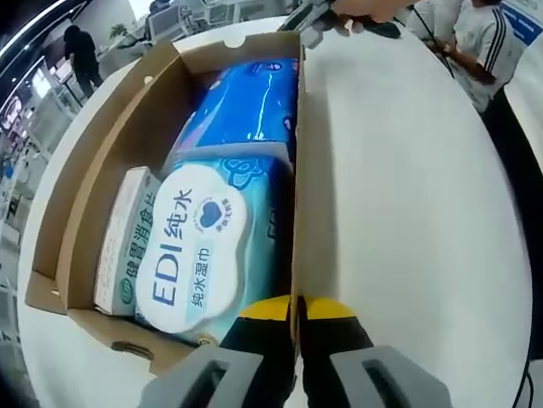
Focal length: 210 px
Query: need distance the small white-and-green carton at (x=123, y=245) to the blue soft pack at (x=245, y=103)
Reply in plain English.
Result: Just about 14.8 cm.
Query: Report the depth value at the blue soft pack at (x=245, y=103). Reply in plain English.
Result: Its depth is about 16.7 cm.
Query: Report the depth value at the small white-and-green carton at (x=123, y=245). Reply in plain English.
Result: About 12.6 cm from the camera.
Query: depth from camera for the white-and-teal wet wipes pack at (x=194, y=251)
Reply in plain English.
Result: It's about 11.6 cm away.
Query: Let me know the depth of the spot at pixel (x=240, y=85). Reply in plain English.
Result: I'd estimate 18.2 cm.
